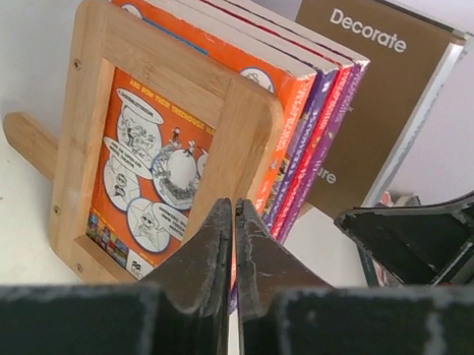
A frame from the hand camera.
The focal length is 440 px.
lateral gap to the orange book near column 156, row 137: 47 mm to the left
